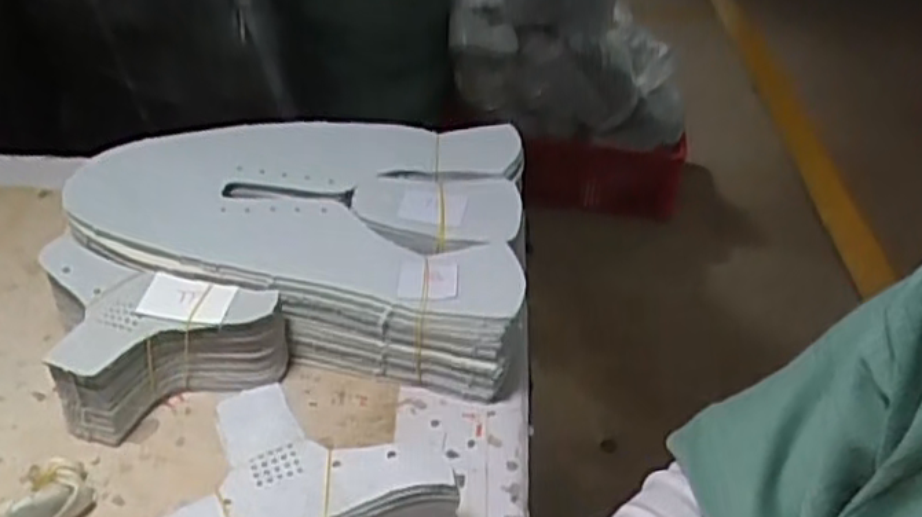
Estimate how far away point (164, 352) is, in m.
0.418
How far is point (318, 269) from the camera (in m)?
0.510
